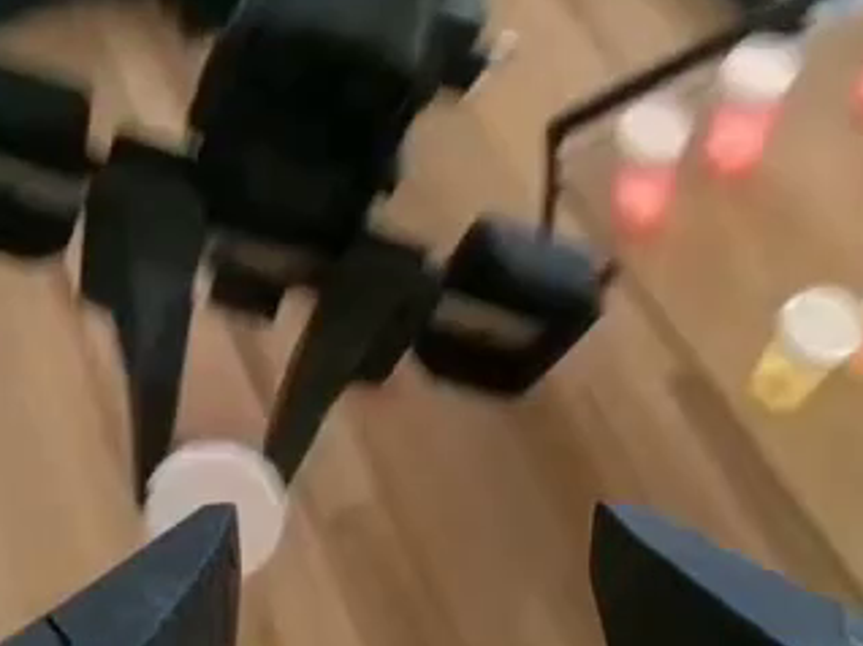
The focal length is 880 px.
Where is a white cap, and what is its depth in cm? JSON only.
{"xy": [215, 470], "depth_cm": 17.5}
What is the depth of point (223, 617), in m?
0.092
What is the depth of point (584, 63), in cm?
60.1
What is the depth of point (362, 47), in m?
0.219
